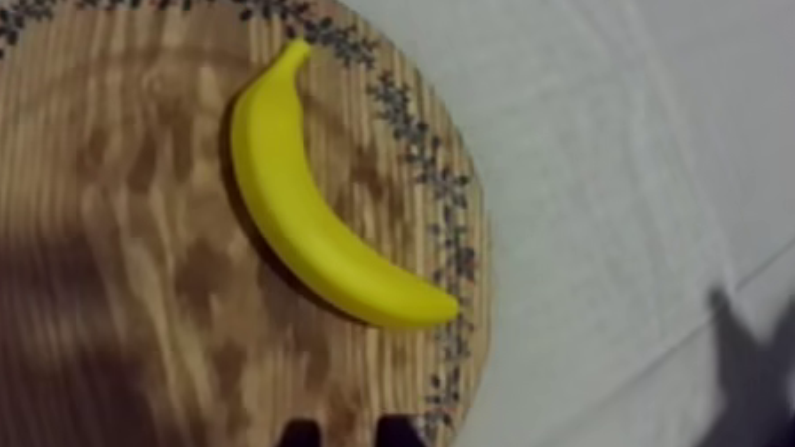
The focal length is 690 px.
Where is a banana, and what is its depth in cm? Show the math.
Position in the image: (313, 217)
Endpoints: (250, 82), (393, 329)
Size in the image = √((393 - 250)² + (329 - 82)²) = 285 px
Actual size ≈ 13.5 cm
Distance from the camera = focal length · actual size / size in the image = 690 · 13.5 / 285 = 32.7 cm
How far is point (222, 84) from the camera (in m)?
0.34
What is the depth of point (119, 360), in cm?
31.5
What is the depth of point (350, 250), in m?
0.31
